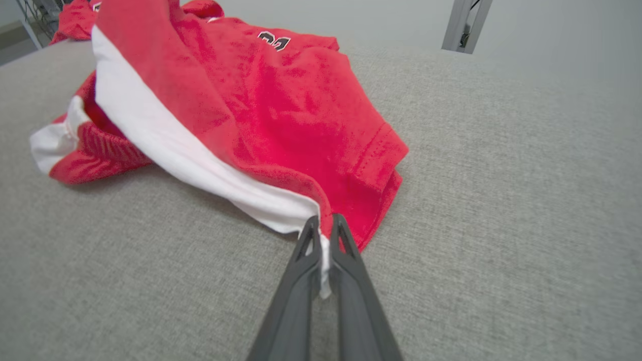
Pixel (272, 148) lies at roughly 128 mm from the camera.
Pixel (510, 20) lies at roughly 457 mm from the camera.
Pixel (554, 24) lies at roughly 431 mm from the camera.
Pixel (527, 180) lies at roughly 134 mm from the camera.
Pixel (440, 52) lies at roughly 273 mm from the camera.
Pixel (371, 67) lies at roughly 235 mm from the camera.
